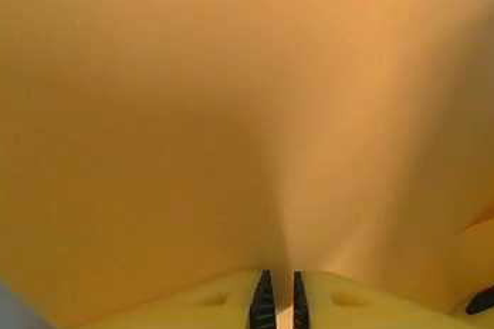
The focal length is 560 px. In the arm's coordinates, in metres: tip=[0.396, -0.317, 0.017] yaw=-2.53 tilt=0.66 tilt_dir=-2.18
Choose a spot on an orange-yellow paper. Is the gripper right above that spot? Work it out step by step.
Orange-yellow paper: pixel (196, 44)
Going straight down, the gripper lands at: (279, 296)
Error right in the image ≈ -0.016 m
Error up in the image ≈ 0.044 m
Image right, in the arm's axes = (cos(yaw), sin(yaw)) = (cos(-2.53), sin(-2.53)) = (-0.819, -0.574)
Image up, in the arm's axes = (-sin(yaw), cos(yaw)) = (0.574, -0.819)
Move = error right × image right + error up × image up = -0.016 × (-0.819, -0.574) + 0.044 × (0.574, -0.819) = (0.038, -0.027) m
Goal = tip + move = (0.396, -0.317) + (0.038, -0.027) = (0.434, -0.344) m
Distance to move = √(0.038² + (-0.027)²) = 0.047 m
Lined up (within 0.02 m)? 0.047 ≥ 0.02, so no
